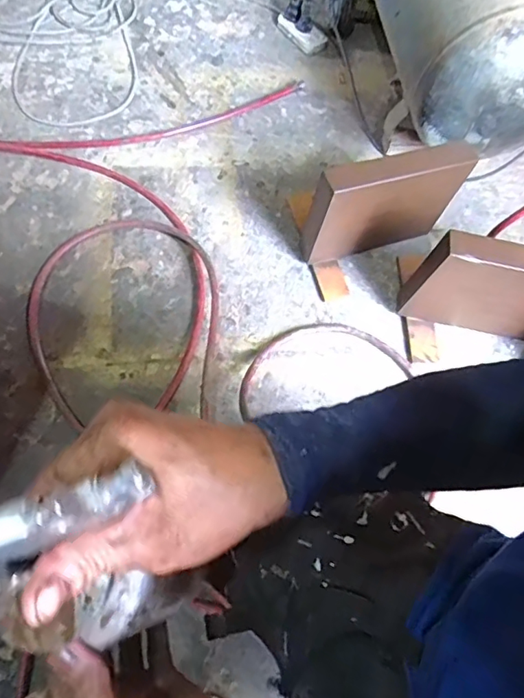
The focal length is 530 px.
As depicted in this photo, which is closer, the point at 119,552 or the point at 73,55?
the point at 119,552

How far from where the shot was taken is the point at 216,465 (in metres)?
0.251

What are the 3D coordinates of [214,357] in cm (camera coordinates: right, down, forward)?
(-7.7, 1.3, 86.1)

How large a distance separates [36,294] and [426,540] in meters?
0.696

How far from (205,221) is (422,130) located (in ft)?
1.343

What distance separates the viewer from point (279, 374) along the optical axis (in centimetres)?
86.3

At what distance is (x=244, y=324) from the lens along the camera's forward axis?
0.889 metres

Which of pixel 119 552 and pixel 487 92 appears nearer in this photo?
pixel 119 552

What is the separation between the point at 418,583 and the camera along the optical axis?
18.82 inches

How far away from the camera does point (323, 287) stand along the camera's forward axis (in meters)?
0.920

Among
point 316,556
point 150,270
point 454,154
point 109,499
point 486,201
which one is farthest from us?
point 486,201

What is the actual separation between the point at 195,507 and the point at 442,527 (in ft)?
1.143

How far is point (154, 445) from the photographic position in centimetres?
24.3

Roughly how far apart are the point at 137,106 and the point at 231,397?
0.630m

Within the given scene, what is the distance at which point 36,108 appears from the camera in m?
1.033

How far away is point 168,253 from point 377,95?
57.2 centimetres

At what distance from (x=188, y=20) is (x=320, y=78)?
1.050ft

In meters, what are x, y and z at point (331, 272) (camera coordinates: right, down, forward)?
(0.123, -0.136, 0.935)

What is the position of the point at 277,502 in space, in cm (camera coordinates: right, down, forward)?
(0.8, 7.6, 26.7)

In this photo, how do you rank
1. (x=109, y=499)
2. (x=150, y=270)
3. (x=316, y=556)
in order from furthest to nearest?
(x=150, y=270) > (x=316, y=556) > (x=109, y=499)

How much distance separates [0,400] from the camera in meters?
0.818

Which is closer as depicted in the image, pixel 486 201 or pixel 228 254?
pixel 228 254

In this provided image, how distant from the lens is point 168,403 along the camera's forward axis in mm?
841
